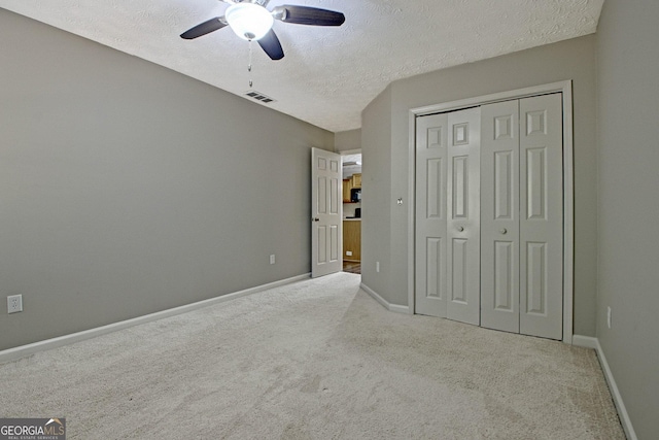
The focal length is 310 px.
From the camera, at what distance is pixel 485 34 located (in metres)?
2.48

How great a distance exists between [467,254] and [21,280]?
3.67 m

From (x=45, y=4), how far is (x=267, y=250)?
3108 mm

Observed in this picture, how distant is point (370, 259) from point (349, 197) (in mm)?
3987

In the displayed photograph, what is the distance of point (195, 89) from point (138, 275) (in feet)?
6.73

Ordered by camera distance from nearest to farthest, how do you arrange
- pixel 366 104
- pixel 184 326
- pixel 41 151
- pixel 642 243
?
pixel 642 243
pixel 41 151
pixel 184 326
pixel 366 104

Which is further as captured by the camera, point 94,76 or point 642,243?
point 94,76

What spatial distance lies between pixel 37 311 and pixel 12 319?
0.45 ft

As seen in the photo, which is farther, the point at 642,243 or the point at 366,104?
the point at 366,104

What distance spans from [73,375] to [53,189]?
4.63 feet

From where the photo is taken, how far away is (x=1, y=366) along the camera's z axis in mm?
2139

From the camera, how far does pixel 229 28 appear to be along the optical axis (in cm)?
246

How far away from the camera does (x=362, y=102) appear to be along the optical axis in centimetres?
406

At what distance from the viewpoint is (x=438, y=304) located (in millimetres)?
3156

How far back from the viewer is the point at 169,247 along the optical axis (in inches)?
127

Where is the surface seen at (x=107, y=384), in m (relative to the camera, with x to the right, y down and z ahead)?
(-1.37, 1.02, 1.92)

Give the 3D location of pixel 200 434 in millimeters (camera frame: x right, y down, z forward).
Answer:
(-610, 1011, 1470)

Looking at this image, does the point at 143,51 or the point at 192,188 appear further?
the point at 192,188

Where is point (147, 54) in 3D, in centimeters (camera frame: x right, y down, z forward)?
(-167, -153, 287)

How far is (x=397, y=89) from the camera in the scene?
3.36m

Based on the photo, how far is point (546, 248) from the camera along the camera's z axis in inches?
104

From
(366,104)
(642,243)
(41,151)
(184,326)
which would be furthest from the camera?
(366,104)

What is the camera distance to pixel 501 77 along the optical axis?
280cm
